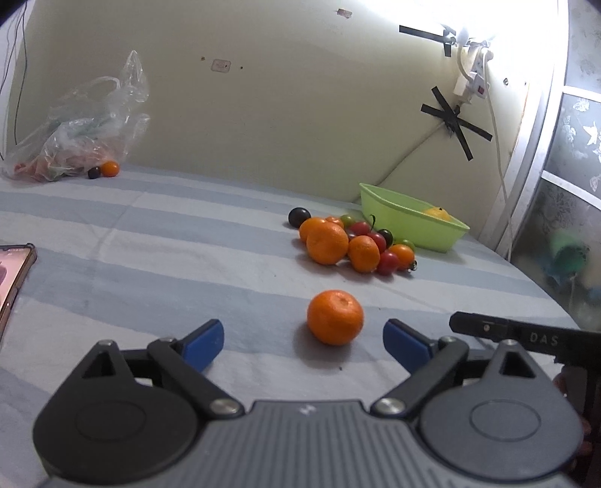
The camera's distance to pixel (449,199) comes out to 0.615 meters.
The distance between the lens and pixel (252,297) is 0.201 meters.
The distance from the camera to pixel (106,279) is 0.166 meters.
